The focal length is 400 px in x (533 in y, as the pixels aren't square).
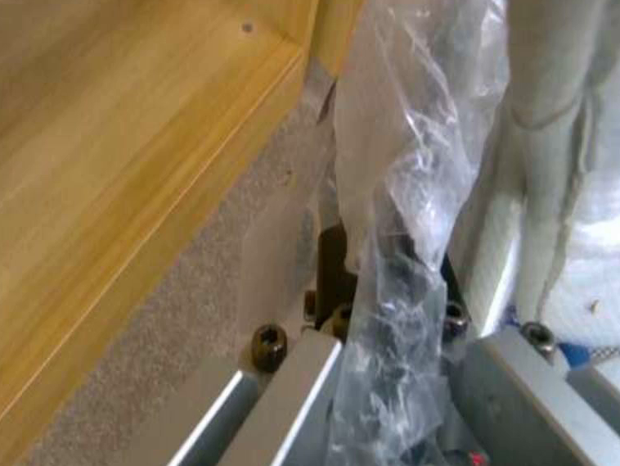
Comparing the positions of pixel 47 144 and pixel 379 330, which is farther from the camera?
pixel 47 144

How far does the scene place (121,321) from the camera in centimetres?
45.6

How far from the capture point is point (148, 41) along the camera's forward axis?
502 mm

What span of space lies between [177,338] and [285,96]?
0.28 m

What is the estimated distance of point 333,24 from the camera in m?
0.60

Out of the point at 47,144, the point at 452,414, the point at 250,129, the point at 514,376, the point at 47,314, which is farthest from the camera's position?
the point at 250,129

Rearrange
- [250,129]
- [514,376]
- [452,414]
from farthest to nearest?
[250,129], [452,414], [514,376]

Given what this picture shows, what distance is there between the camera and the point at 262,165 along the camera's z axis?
1.886ft

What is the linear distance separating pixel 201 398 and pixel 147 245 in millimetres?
377

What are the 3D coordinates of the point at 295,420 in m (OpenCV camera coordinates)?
(-0.003, 0.026, 0.074)

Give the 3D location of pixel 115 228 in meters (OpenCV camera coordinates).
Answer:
(-0.197, -0.004, 0.416)

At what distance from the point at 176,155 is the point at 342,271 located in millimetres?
383

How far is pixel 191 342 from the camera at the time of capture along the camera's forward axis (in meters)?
0.48

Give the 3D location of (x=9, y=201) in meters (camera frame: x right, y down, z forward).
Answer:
(-0.296, -0.023, 0.406)

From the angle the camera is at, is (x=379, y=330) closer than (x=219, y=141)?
Yes

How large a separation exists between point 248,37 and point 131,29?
0.471 feet

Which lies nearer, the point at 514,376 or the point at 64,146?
the point at 514,376

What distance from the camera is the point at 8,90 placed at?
448 mm

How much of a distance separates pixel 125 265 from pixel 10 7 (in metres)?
0.29

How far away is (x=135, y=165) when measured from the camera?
1.451 feet

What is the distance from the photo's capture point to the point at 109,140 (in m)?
0.45

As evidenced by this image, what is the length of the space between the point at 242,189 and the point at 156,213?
5.77 inches

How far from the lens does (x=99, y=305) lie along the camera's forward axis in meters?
0.40
